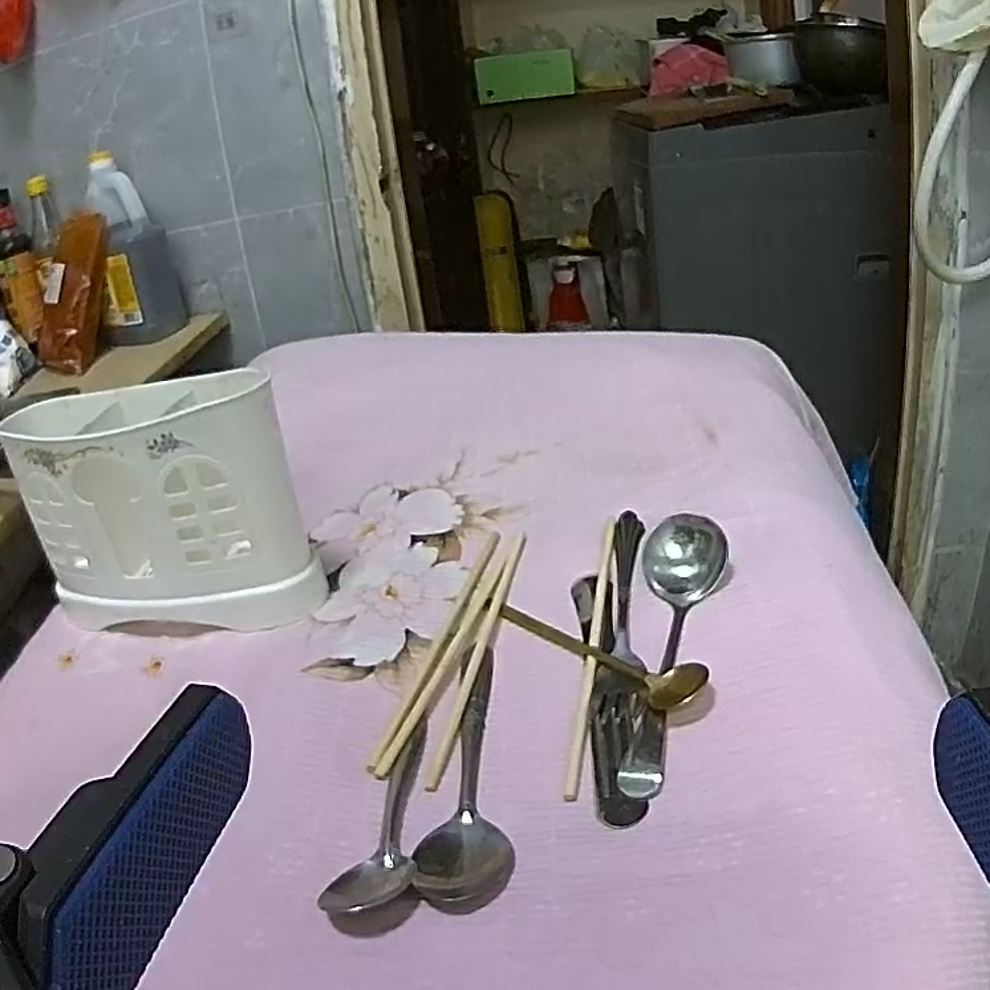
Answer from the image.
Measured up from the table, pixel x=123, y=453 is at one hundred nine millimetres.
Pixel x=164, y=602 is twenty millimetres above the table.
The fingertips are one hundred sixty-nine millimetres off the table.
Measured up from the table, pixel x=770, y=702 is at zero millimetres.
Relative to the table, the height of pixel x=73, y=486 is ninety-three millimetres.
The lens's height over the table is two hundred sixty-three millimetres.
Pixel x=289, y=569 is twenty-three millimetres above the table.
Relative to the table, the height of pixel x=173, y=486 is eighty-six millimetres.
